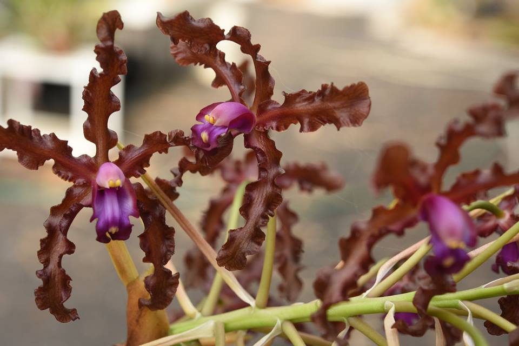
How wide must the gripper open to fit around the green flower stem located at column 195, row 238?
0.3 cm
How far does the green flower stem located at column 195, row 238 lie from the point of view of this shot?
27.5 cm
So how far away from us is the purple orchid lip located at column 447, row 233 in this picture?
23.4 cm
